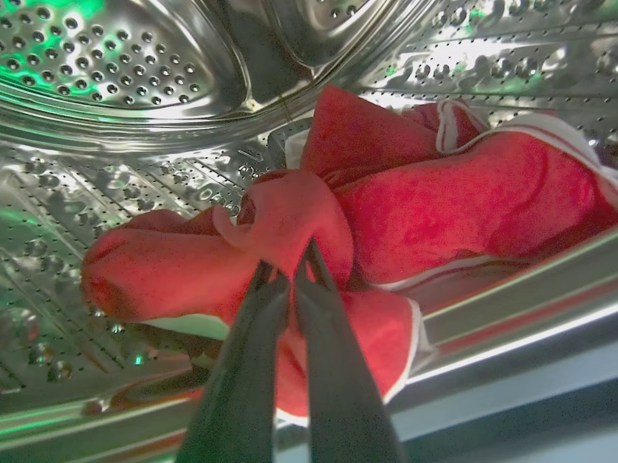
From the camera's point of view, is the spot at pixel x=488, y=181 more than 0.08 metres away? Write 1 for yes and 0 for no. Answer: 1
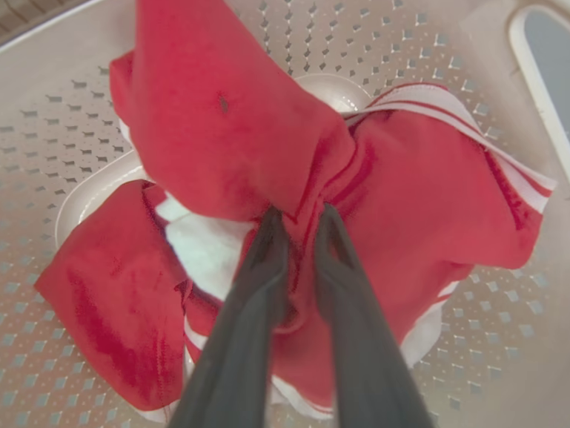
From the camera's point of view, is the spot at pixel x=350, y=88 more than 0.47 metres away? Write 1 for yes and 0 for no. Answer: 0
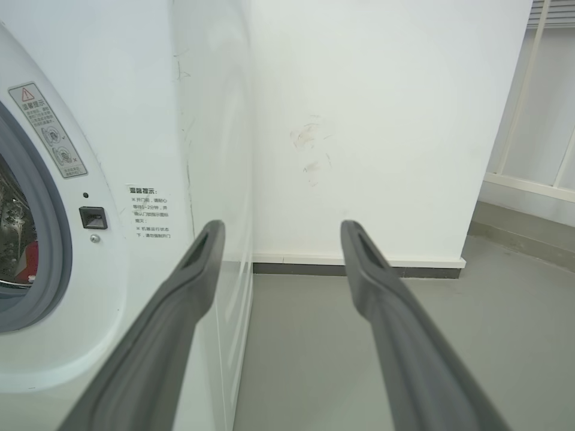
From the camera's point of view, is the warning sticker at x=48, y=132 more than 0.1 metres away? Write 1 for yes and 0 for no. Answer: 1
